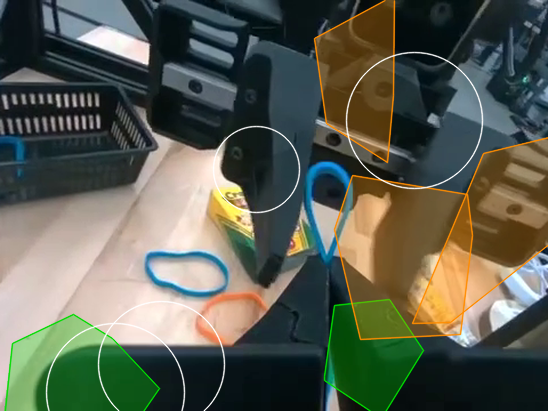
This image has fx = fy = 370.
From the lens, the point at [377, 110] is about 14.8 cm away.
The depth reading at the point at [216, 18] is 13.9 cm.
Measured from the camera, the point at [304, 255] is 34.7 cm away.
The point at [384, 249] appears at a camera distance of 12.4 cm.
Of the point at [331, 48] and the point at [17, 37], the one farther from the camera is the point at [17, 37].
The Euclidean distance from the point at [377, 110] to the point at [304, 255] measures 21.7 cm.
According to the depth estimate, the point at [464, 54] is 14.4 cm from the camera.
